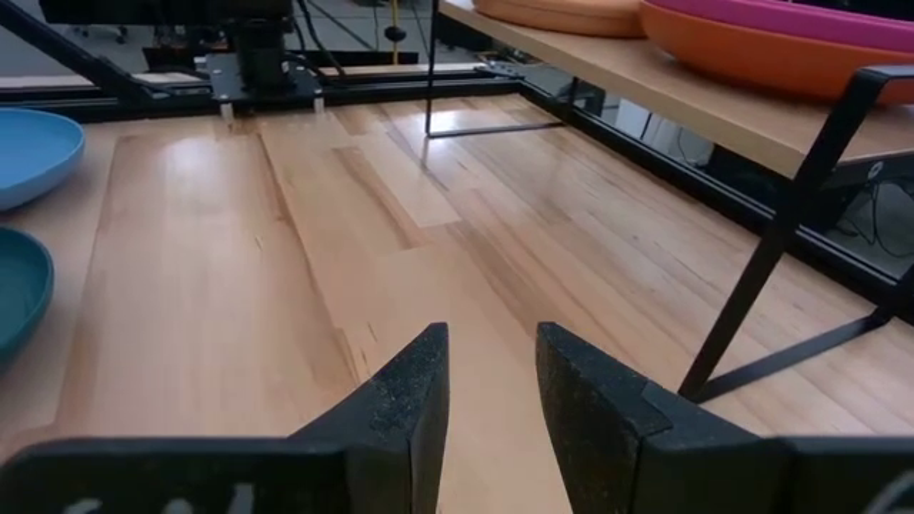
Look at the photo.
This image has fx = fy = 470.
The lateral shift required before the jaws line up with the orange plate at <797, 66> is 153 mm to the right.
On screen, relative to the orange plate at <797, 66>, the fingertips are lower.
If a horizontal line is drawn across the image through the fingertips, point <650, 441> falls below it.
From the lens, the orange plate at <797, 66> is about 220 mm away.
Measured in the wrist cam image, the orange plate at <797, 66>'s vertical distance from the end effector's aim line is 65 mm up.
